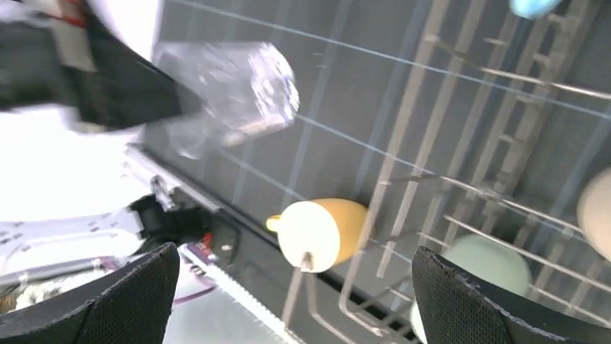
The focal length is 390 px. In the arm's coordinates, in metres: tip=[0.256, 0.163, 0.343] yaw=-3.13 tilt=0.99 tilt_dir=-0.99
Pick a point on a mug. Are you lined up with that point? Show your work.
Mug: pixel (322, 228)
Going straight down, the gripper lands at: (500, 198)
Gap right in the image ~ -0.156 m
Gap up in the image ~ -0.037 m
Image right, in the arm's axes = (cos(yaw), sin(yaw)) = (cos(-3.13), sin(-3.13)) = (-1.000, -0.012)
Image up, in the arm's axes = (-sin(yaw), cos(yaw)) = (0.012, -1.000)
Move = gap right * image right + gap up * image up = -0.156 * (-1.000, -0.012) + (-0.037) * (0.012, -1.000) = (0.156, 0.039) m
Goal = tip + move = (0.256, 0.163) + (0.156, 0.039) = (0.412, 0.202) m
Length of the move = sqrt(0.156**2 + 0.039**2) = 0.161 m
Lined up (within 0.02 m)? 0.161 >= 0.02, so no
